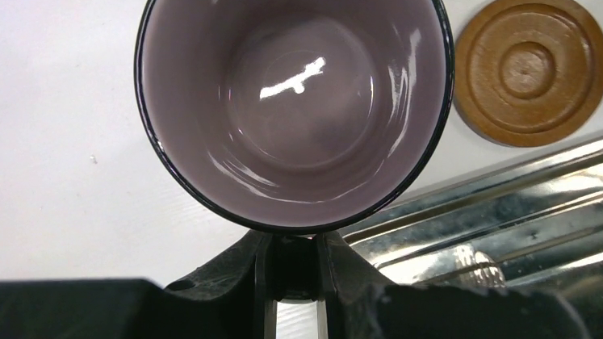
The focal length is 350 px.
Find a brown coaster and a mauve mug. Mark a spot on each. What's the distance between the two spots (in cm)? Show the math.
Brown coaster: at (531, 45), depth ≈ 24.6 cm
Mauve mug: at (295, 72), depth ≈ 12.2 cm
Difference across the image ≈ 17.2 cm
Depth difference = 24.6 − 12.2 = 12.4 cm
Distance = √(difference across the image² + depth difference²) = √(17.2² + 12.4²) = 21.2 cm
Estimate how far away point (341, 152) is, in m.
0.124
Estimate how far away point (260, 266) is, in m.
0.088
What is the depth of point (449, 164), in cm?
25.9
